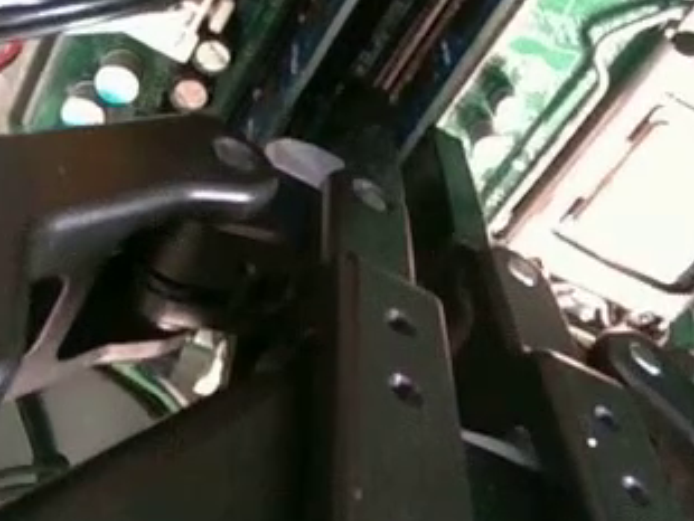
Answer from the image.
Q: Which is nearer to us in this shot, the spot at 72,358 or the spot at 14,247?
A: The closer one is the spot at 14,247.
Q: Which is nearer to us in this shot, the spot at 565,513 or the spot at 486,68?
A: The closer one is the spot at 565,513.
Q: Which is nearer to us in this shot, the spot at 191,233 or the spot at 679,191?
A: The closer one is the spot at 191,233.
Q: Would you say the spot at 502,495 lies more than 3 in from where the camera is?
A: yes
